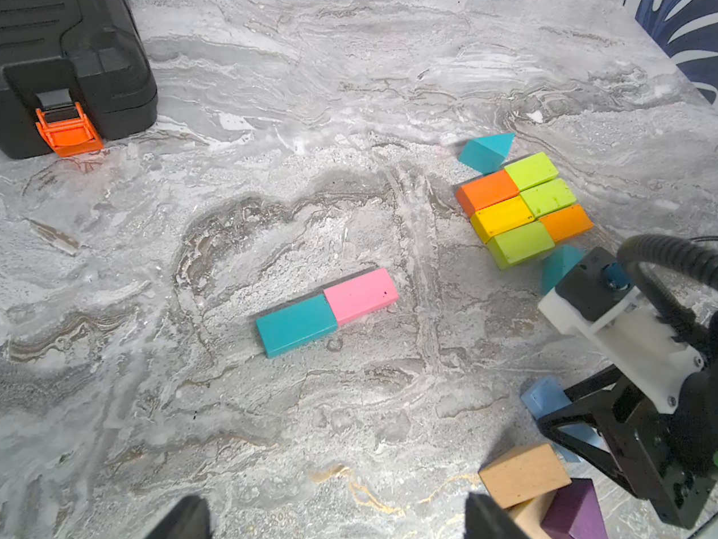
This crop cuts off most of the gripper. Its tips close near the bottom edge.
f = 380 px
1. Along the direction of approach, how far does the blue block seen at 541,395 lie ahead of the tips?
Approximately 19.4 centimetres.
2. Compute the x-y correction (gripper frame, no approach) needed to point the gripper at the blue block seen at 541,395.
Go 17.3 centimetres right and 12.6 centimetres down.
